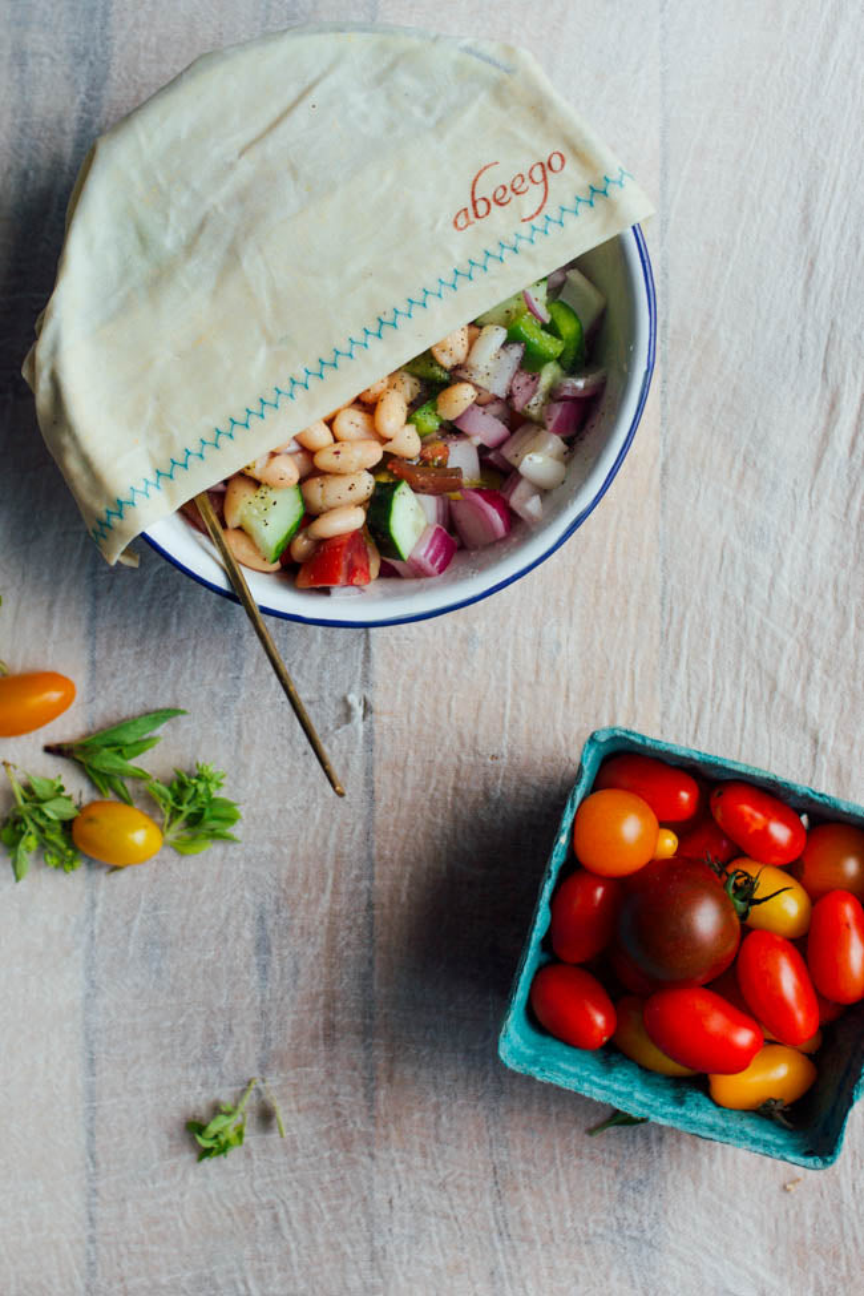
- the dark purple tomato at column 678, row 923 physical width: 1.7 inches
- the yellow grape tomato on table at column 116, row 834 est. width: 0.9 inches
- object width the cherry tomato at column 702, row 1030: 1.0 inches
